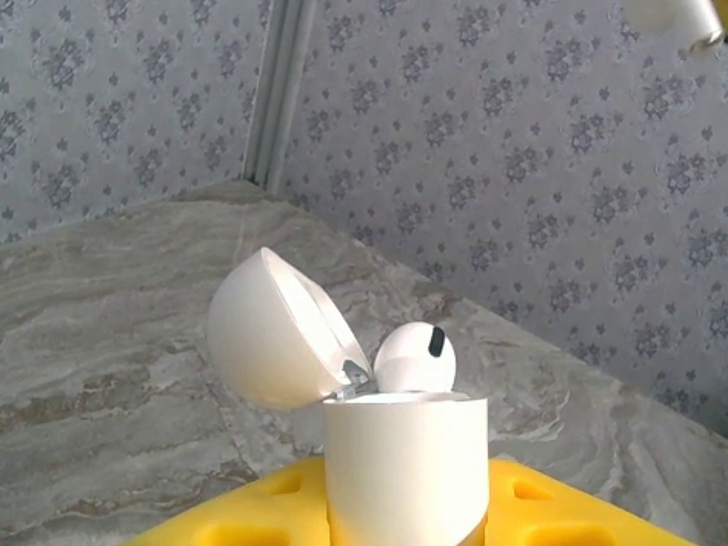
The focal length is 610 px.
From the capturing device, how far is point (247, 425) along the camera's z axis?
0.480 meters

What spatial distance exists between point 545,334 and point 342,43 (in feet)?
1.541

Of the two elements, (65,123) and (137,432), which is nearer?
(137,432)

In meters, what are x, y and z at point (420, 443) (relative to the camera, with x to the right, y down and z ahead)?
(0.007, 0.019, 0.069)

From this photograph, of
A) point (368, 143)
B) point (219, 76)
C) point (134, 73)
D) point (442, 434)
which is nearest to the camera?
point (442, 434)

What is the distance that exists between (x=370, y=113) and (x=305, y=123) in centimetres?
11.0

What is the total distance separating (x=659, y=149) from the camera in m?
0.645

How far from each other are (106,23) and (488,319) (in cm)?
51.7

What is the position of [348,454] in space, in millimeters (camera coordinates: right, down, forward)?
(-2, 21, 72)

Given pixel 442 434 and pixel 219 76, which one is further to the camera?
pixel 219 76

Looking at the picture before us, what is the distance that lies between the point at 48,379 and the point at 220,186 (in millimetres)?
416

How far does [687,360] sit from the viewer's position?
0.695m

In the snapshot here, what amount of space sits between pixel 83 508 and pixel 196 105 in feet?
1.724

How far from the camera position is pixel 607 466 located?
54.4 cm

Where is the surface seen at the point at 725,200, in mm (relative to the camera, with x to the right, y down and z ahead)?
(389, -78, 625)

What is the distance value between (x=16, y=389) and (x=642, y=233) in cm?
63.3

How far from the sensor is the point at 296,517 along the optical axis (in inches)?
2.82

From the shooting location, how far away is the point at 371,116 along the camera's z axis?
0.816 metres

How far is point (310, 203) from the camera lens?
0.913 m

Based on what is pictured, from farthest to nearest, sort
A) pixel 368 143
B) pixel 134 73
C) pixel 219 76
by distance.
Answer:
pixel 368 143 → pixel 219 76 → pixel 134 73

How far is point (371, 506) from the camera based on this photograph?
0.069 meters

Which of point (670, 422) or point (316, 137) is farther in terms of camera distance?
point (316, 137)

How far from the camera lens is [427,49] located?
0.748m
